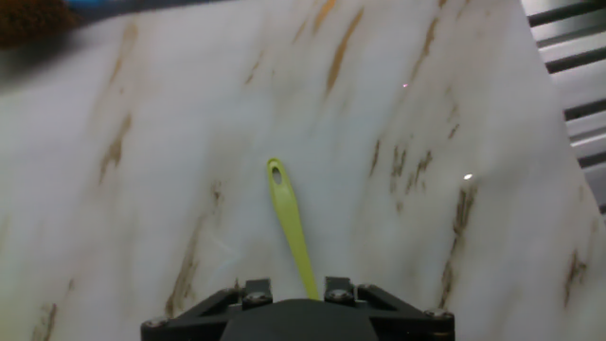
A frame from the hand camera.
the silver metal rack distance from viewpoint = 34 cm.
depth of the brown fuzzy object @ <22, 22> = 29 cm.
